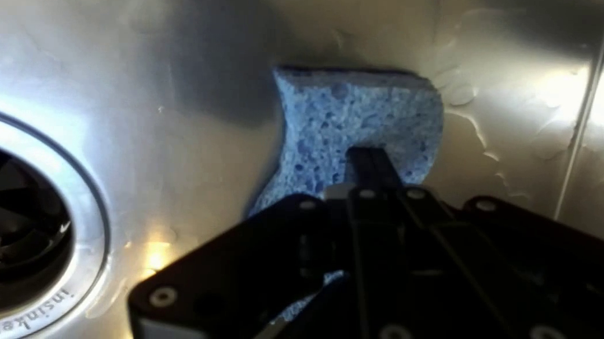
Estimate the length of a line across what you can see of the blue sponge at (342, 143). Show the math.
Real size ≈ 6.6 cm
Edges: (283, 141), (438, 147)
Apparent size = √((438 − 283)² + (147 − 141)²) = 155 px
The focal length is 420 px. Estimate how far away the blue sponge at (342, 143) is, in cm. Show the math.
Distance = focal length × real size / apparent size = 420 × 6.6 / 155 = 17.9 cm
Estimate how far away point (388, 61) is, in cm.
17.1
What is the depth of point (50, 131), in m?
0.15
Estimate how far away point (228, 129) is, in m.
0.17
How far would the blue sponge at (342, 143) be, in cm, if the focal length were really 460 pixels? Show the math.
Distance = focal length × real size / apparent size = 460 × 6.6 / 155 = 19.6 cm
